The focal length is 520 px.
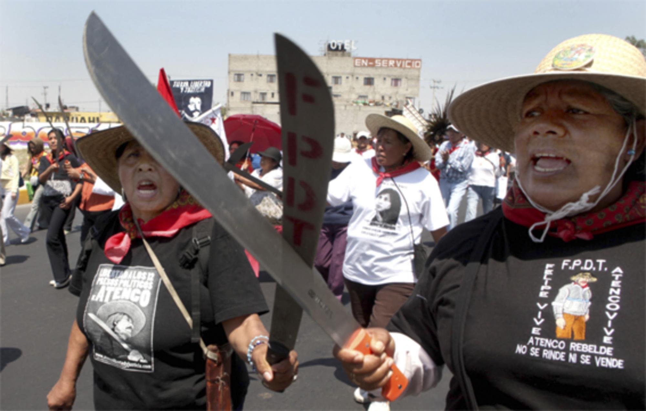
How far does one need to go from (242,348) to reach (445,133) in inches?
198

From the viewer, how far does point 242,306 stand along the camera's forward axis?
191cm

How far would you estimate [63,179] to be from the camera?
7.36m

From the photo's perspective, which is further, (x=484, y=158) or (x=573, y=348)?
(x=484, y=158)

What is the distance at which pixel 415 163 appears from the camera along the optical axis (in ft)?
12.5

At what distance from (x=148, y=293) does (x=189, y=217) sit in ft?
1.10

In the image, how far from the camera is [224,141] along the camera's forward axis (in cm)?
611

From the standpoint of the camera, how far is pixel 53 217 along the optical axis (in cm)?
676

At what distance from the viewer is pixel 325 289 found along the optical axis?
3.56ft

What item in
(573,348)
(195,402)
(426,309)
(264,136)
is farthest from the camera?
(264,136)

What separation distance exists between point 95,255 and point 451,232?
1.49 metres

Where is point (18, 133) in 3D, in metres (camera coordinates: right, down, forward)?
(-16.59, -3.94, 28.05)

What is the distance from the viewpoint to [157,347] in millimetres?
1959

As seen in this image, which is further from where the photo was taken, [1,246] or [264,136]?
[264,136]

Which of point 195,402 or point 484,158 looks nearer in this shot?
point 195,402

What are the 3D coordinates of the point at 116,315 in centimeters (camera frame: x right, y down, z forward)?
(-81, 43, 201)

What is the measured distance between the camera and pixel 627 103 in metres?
1.50

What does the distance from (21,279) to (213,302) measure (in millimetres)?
6312

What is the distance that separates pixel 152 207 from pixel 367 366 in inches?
49.3

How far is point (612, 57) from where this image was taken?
1505mm

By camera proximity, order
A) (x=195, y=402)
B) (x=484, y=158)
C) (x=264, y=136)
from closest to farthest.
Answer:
(x=195, y=402), (x=264, y=136), (x=484, y=158)

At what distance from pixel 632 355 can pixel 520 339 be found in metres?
0.26

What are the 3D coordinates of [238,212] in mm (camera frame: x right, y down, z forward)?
(-154, 13, 946)
